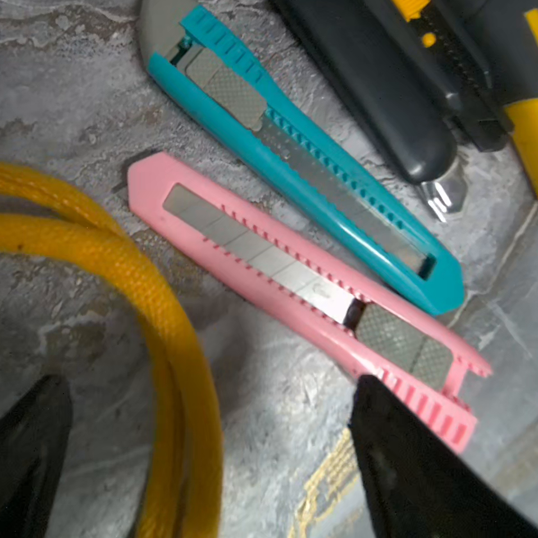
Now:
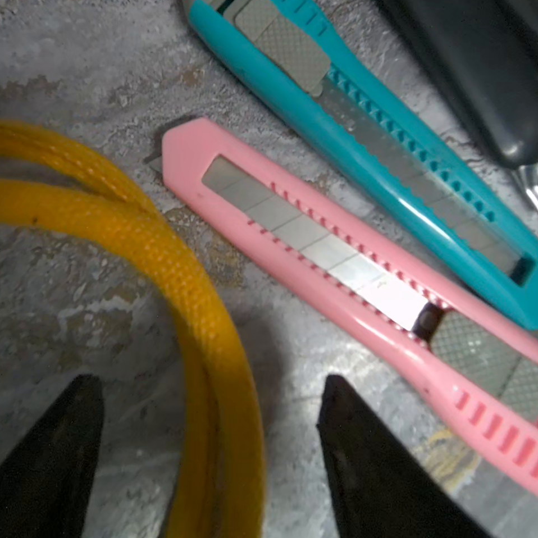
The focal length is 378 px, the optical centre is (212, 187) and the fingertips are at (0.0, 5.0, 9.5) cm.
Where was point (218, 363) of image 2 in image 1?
[180, 359]
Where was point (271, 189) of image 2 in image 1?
[222, 210]
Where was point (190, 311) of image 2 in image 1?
[154, 316]
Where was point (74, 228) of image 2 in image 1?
[53, 252]
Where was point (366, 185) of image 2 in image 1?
[301, 203]
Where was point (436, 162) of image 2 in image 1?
[355, 182]
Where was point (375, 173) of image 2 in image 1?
[307, 193]
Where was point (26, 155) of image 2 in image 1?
[6, 191]
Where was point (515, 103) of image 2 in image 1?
[416, 131]
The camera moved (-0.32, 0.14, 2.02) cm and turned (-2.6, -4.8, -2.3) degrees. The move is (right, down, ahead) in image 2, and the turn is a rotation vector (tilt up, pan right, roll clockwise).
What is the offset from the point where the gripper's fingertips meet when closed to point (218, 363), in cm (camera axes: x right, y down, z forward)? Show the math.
In image 1: (180, 359)
Lens distortion: small
Without the rotation = (180, 359) rotated by (2.6, 4.8, 2.3) degrees = (206, 337)
Shift in y = 337 − 363 = -26 px
Pixels from centre = 337 − 187 = 150 px
Depth = (focal length × move down − pixels from centre × move ahead) / shift = (378 × 0.14 − 150 × 2.02) / (-26) = (52.92 − 303) / (-26) = -250.08 / (-26) = 9.6 cm
Right of the camera ≈ 0.2 cm
Down from the camera ≈ 4.2 cm
Offset = (right, down, depth) − fingertips = (0.2, 4.2, 9.6) − (0.0, 5.0, 9.5) = (0.2, -0.8, 0.1) cm
Between the fingers? yes
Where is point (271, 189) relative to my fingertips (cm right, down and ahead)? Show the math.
In image 1: (222, 210)
Lens distortion: small
Without the rotation = (222, 210) rotated by (2.6, 4.8, 2.3) degrees = (253, 194)
Shift in x = 253 − 271 = -18 px
Pixels from centre = 253 − 212 = 41 px
Depth = (focal length × move right − pixels from centre × move ahead) / shift = (378 × (-0.32) − 41 × 2.02) / (-18) = (-120.96 − 82.82) / (-18) = -203.78 / (-18) = 11.3 cm
Right of the camera = (x − centre x) × depth / focal length = (271 − 212) × 11.3 / 378 = 1.8 cm
Down from the camera = (y − centre y) × depth / focal length = (189 − 187) × 11.3 / 378 = 0.1 cm
Offset = (right, down, depth) − fingertips = (1.8, 0.1, 11.3) − (0.0, 5.0, 9.5) = (1.8, -4.9, 1.8) cm
Between the fingers? no
